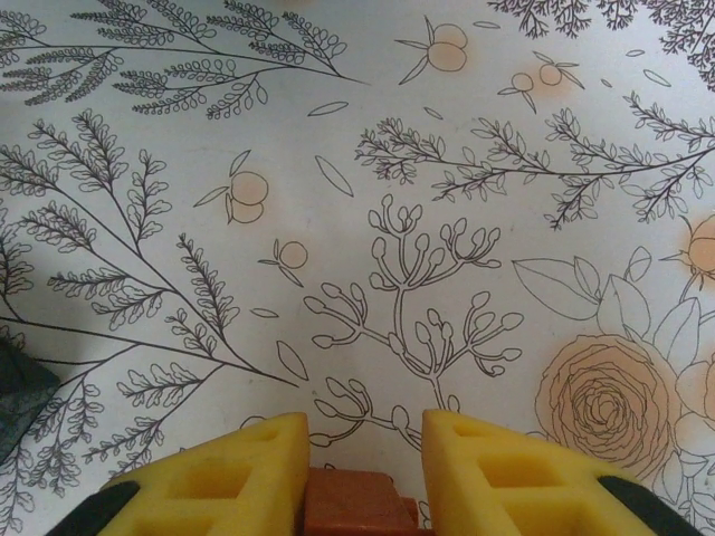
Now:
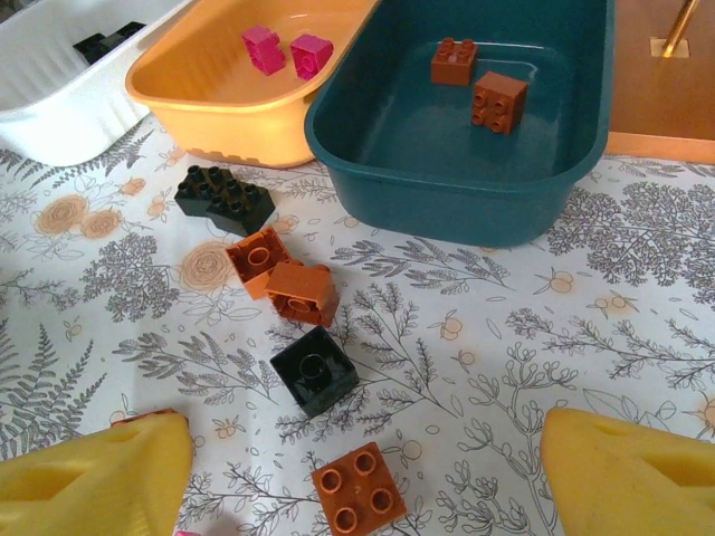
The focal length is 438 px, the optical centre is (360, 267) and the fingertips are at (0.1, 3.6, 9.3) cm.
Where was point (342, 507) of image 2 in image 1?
out of view
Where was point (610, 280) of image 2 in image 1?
[532, 31]
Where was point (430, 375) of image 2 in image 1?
[224, 313]
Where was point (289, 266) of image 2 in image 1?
out of view
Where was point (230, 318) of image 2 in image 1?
out of view
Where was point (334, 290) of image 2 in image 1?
out of view
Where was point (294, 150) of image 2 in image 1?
out of view
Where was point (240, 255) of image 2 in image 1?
out of view
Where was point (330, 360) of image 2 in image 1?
out of view
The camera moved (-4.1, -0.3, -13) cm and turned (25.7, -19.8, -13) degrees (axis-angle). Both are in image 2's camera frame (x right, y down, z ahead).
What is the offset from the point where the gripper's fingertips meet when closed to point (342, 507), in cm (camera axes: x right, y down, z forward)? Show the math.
In image 1: out of view, so can't triangulate
Depth by eye ~ 18.0 cm
Right of the camera = (x - centre x) * depth / focal length = (342 - 360) * 18.0 / 438 = -0.7 cm
Down from the camera = (y - centre y) * depth / focal length = (507 - 267) * 18.0 / 438 = 9.9 cm
From the fingertips = (right, down, depth) - fingertips = (-0.7, 9.9, 18.0) - (0.1, 3.6, 9.3) = (-0.8, 6.3, 8.7) cm
Between the fingers? no
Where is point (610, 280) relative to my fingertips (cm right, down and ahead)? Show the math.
In image 1: (532, 31)
Lens distortion: small
With the camera's turn undone = (532, 31) rotated by (-25.7, 19.8, 13) degrees = (743, 287)
Disparity in x = 743 - 610 = 133 px
Pixels from centre = 743 - 360 = 383 px
Depth = (focal length * move right - pixels from centre * move ahead) / disparity = (438 * (-4.1) - 383 * (-13)) / 133 = (-1795.8 - (-4979)) / 133 = 3183.2 / 133 = 23.9 cm
Right of the camera ~ 13.8 cm
Down from the camera ~ 0.7 cm
From the fingertips = (right, down, depth) - fingertips = (13.8, 0.7, 23.9) - (0.1, 3.6, 9.3) = (13.7, -2.9, 14.6) cm
Between the fingers? no
